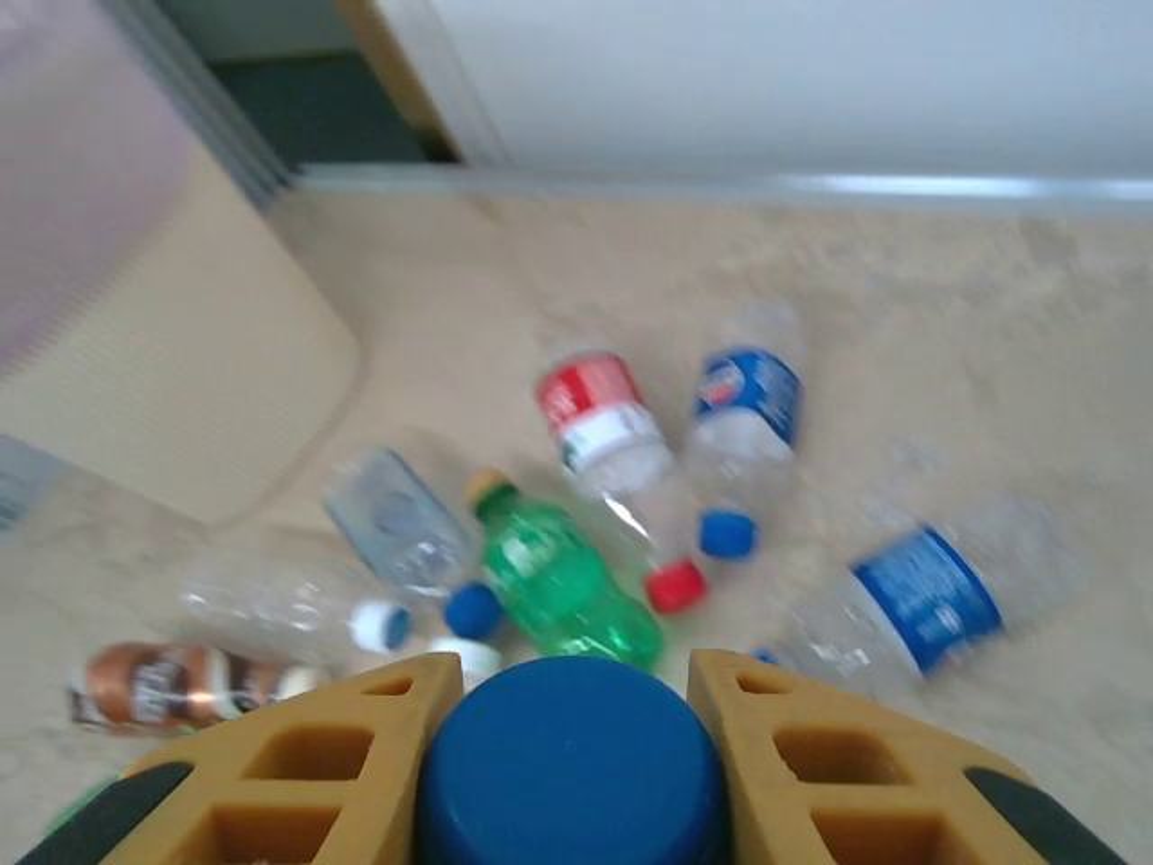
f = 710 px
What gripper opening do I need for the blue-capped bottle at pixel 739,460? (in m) 0.058
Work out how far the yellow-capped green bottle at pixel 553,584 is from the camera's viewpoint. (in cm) 37.2
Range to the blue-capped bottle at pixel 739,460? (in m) 0.383
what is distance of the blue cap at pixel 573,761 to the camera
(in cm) 7.0
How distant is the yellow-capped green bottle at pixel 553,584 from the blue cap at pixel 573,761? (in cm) 30.6
